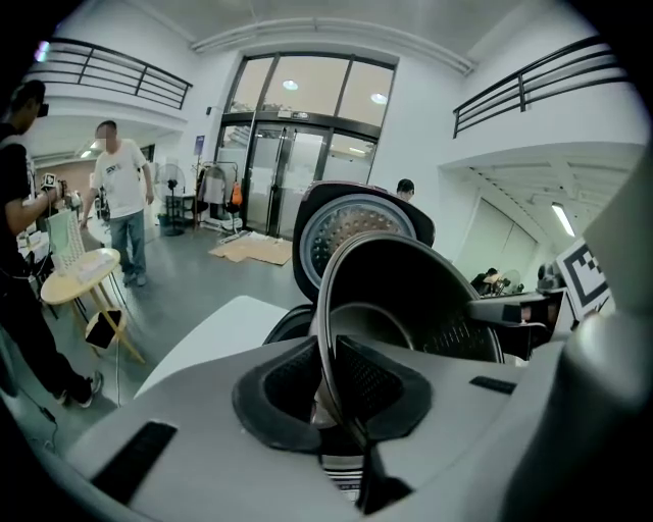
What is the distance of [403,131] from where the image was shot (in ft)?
6.852

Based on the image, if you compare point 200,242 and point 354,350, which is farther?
point 200,242

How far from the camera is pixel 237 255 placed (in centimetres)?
228.9

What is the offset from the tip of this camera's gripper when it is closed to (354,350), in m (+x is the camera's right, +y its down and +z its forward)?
(0.008, 0.001, -0.027)

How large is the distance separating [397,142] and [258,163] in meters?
2.715

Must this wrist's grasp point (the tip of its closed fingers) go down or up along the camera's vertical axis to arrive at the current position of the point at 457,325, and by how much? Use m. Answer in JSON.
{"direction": "down", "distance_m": 0.039}

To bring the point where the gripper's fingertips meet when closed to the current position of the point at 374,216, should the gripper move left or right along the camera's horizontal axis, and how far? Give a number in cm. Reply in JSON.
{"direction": "right", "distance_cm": 7.6}

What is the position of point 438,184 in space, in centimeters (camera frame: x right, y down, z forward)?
(206.2, -141.8, 233.1)

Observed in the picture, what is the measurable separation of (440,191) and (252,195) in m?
3.784

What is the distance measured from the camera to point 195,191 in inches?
91.13

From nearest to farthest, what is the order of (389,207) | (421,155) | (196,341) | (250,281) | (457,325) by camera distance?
(457,325)
(389,207)
(196,341)
(250,281)
(421,155)

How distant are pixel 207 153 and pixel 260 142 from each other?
1229mm

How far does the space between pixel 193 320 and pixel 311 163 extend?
305.0 centimetres

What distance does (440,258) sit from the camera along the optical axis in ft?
0.496

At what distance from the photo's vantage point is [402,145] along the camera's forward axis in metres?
2.193

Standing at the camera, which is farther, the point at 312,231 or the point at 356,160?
the point at 356,160

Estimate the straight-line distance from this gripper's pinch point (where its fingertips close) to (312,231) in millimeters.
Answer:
202

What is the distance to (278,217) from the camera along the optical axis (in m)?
3.134

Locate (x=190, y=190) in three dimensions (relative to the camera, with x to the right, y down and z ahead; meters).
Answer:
(-2.947, -1.504, 2.482)

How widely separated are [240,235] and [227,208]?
0.616 m

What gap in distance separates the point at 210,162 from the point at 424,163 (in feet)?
13.896

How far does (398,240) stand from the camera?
0.146 m

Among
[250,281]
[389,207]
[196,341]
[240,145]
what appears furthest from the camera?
[240,145]

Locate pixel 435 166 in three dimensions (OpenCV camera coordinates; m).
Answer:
(1.970, -1.712, 2.220)

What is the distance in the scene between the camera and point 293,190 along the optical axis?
289.9cm

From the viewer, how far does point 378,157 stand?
2365 mm
